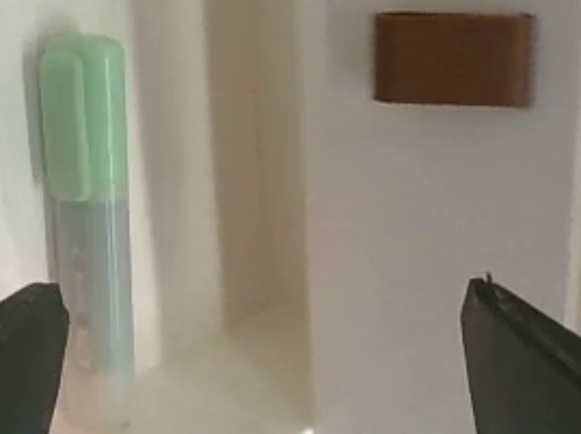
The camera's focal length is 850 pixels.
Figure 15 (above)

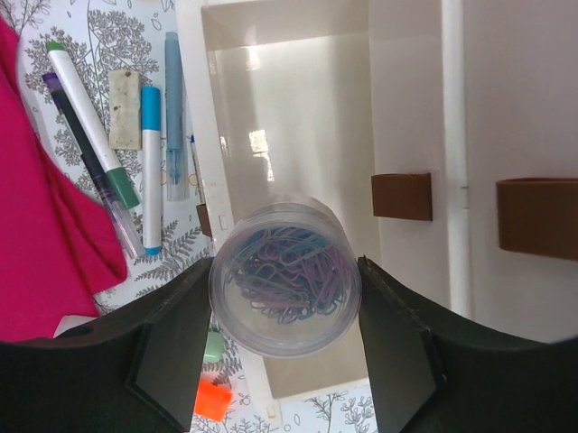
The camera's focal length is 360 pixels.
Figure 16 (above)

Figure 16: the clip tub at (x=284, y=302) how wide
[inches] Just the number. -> 2.3
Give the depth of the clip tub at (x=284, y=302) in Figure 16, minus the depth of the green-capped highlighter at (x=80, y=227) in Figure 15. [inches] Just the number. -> -4.4
